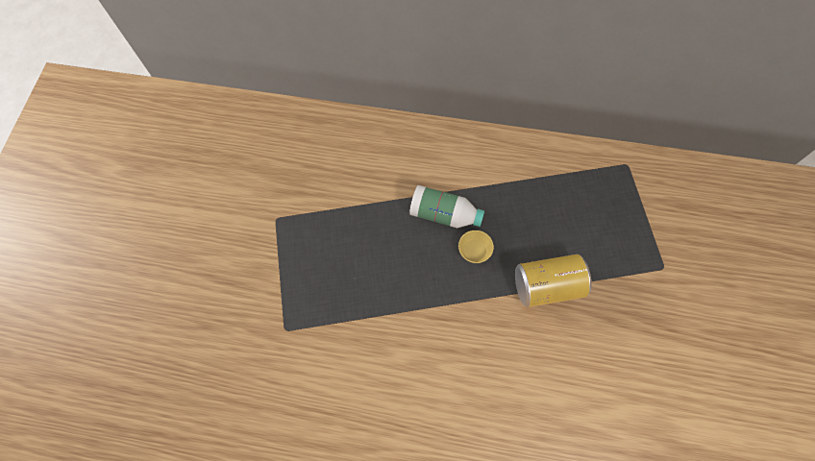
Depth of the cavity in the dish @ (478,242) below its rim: 0.02 metres
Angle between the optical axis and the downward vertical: 22°
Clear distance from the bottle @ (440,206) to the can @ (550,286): 0.10 metres
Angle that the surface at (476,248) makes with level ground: 0°
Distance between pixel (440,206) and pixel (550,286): 0.23 metres
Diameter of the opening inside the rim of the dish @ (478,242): 0.06 metres
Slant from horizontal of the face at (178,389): 0°
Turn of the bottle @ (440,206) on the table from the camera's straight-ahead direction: 70°
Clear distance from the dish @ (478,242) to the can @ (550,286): 0.05 metres
